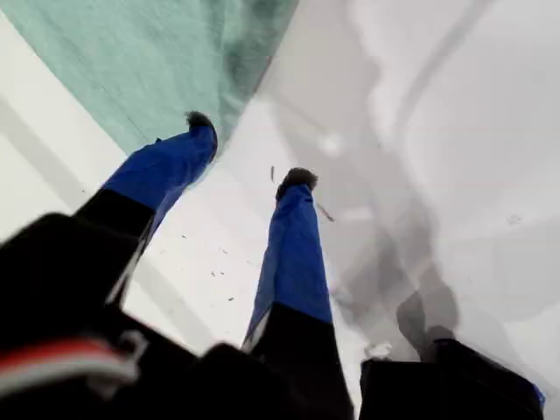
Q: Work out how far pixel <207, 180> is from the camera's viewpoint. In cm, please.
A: Approx. 28.4 cm.
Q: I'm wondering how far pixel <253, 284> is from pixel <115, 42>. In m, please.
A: Approx. 0.183 m.
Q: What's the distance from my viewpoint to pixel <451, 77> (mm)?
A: Approx. 209 mm.
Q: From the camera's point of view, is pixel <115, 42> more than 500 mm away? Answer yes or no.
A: No.
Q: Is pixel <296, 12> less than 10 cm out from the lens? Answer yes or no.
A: No.
